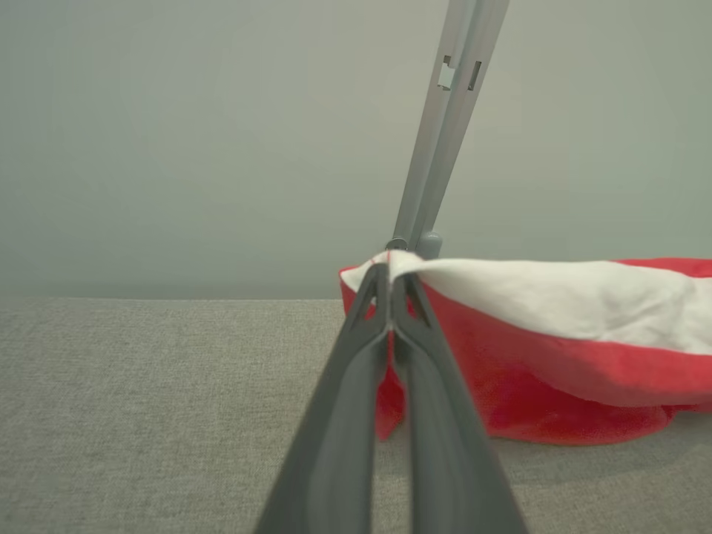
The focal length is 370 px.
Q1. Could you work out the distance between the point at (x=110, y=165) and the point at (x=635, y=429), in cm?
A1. 56.6

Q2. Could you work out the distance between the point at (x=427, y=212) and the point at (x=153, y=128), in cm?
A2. 37.8

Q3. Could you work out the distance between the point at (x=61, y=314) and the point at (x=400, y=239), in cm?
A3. 43.2

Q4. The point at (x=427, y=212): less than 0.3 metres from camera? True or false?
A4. False.

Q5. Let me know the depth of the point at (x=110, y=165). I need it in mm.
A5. 443

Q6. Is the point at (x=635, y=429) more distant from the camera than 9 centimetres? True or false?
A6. True.

